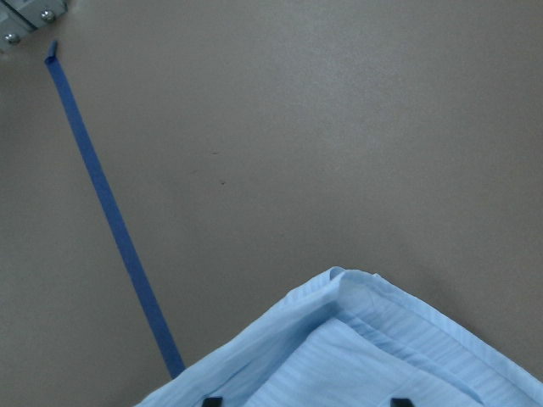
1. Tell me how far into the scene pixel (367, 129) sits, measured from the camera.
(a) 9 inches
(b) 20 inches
(a) 9 inches
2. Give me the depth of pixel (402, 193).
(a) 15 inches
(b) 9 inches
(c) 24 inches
(b) 9 inches
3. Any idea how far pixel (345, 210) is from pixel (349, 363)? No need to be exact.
3 inches
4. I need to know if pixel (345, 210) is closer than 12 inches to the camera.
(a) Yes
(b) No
(a) Yes
